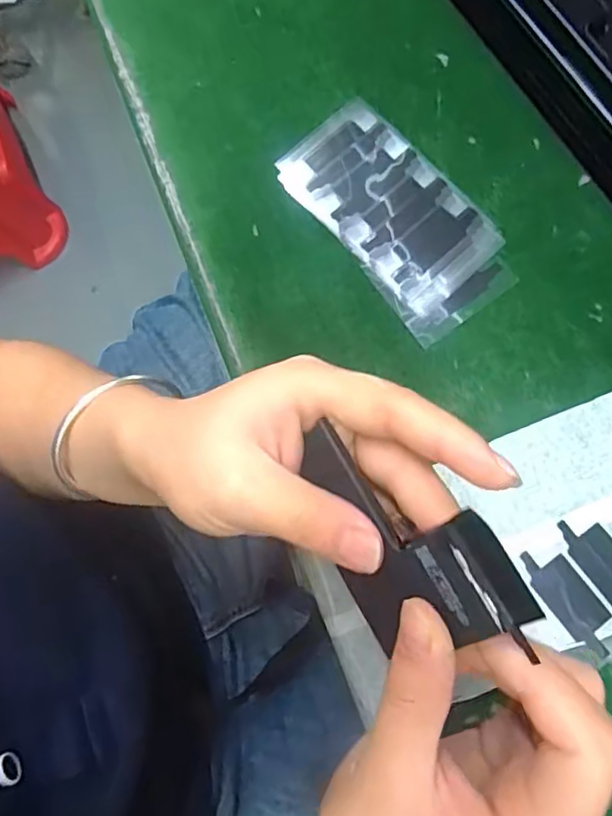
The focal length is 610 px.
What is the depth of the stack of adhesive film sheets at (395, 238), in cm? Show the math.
Opposite edges: (315, 128), (477, 311)
Actual span ≈ 11.7 cm
Span in pixels = √((477 - 315)² + (311 - 128)²) = 244 px
Distance from the camera = focal length · actual span / span in pixels = 610 · 11.7 / 244 = 29.2 cm
